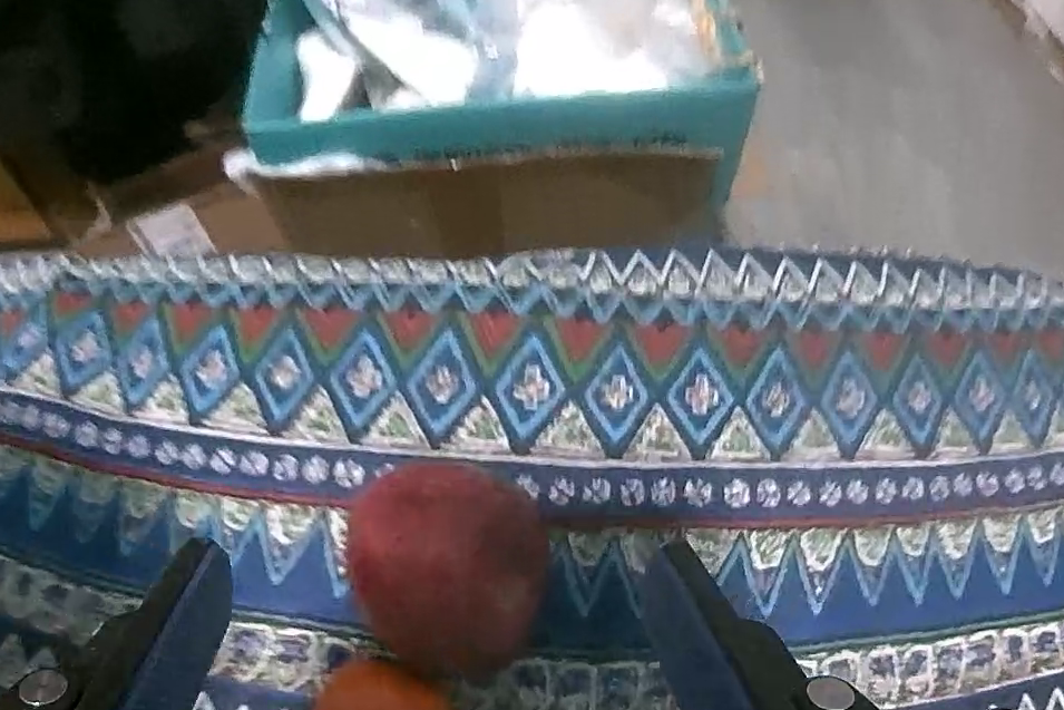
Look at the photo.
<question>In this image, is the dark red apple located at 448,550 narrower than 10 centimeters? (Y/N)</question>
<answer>Y.</answer>
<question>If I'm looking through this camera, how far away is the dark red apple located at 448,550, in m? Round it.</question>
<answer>Close to 0.20 meters.</answer>
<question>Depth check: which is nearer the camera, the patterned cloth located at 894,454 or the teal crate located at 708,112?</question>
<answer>The patterned cloth is closer.</answer>
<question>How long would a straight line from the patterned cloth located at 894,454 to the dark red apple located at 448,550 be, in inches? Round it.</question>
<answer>Approximately 8 inches.</answer>
